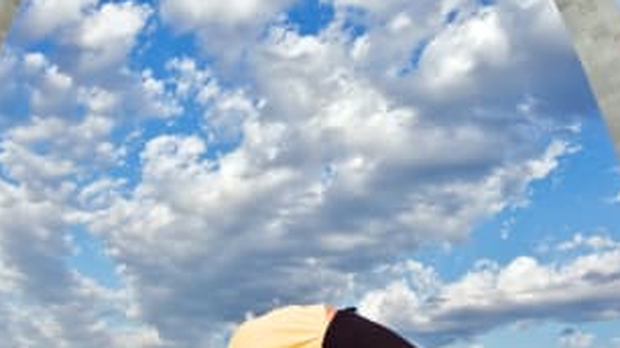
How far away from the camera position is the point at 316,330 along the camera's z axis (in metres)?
4.75

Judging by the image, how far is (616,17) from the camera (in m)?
28.1

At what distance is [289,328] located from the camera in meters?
4.76

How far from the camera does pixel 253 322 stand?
16.1 feet

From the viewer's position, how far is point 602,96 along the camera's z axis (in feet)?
90.4

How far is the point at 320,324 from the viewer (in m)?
4.78

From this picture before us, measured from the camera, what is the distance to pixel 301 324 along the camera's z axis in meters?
4.78
